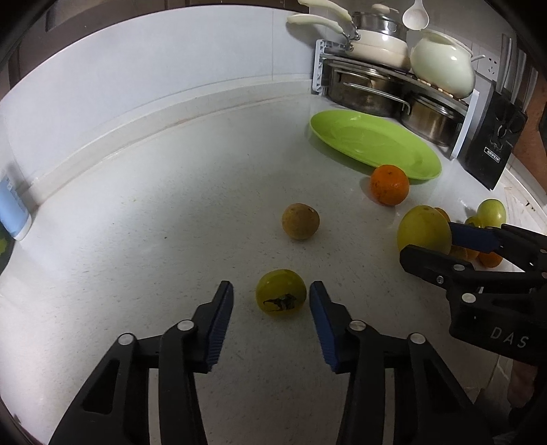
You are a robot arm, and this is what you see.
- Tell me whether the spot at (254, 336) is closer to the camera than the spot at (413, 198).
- yep
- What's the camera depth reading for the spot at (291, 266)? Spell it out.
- fifteen centimetres
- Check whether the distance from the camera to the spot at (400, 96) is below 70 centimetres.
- yep
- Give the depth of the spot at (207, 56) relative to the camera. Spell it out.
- twenty-nine centimetres
